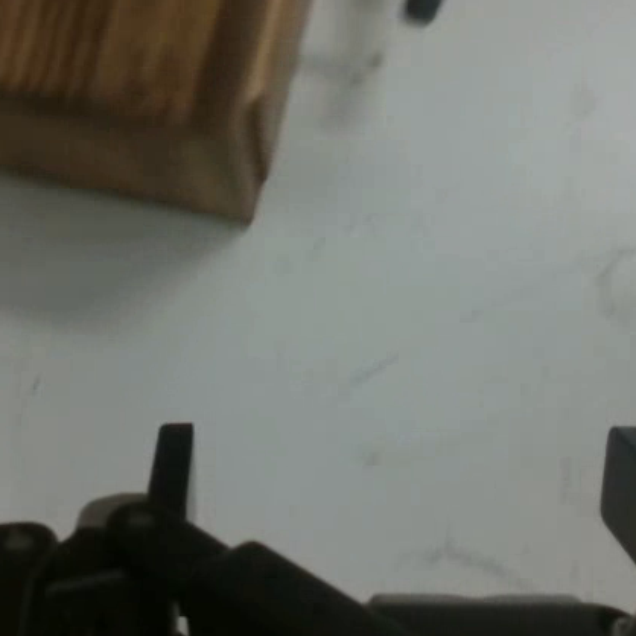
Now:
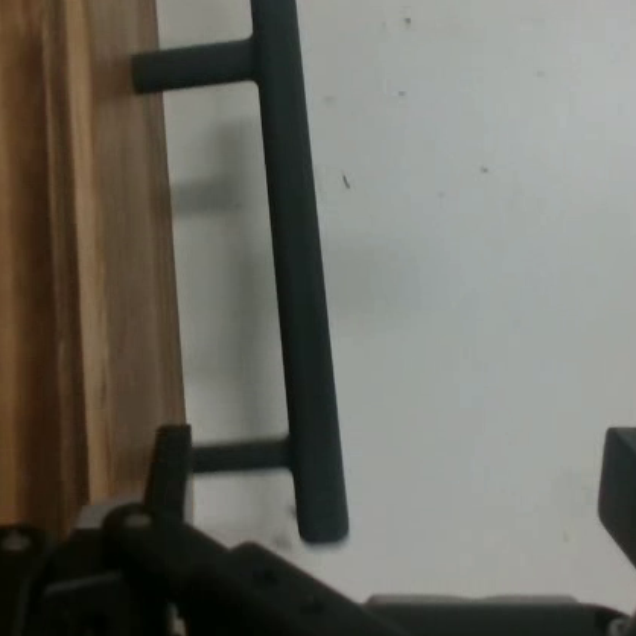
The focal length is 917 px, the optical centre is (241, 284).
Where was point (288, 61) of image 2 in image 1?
out of view
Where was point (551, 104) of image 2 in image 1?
out of view
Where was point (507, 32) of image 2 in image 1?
out of view
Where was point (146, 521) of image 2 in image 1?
on the gripper
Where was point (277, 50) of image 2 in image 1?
out of view
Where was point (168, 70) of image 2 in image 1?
out of view
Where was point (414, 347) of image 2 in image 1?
out of view
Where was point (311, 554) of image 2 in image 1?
[364, 97]
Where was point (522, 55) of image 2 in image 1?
out of view
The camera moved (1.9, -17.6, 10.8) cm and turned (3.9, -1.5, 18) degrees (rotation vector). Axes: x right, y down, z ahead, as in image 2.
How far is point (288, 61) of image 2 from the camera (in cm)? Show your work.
Same point in image 1: out of view, so can't triangulate
Depth by eye ≈ 29.3 cm
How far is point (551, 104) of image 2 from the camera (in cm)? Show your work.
Same point in image 1: out of view, so can't triangulate
Depth by eye ≈ 36.1 cm
